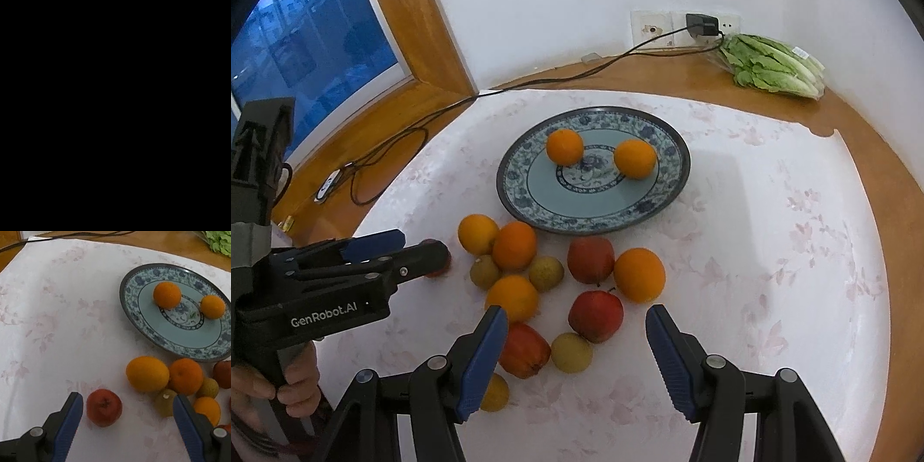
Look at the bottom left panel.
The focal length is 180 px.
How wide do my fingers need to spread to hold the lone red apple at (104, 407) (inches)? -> About 1.1in
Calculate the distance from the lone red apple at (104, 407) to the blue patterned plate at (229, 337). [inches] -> About 7.4in
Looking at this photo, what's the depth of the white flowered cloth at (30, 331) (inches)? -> About 7.3in
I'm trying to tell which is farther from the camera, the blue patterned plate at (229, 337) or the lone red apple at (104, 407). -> The blue patterned plate
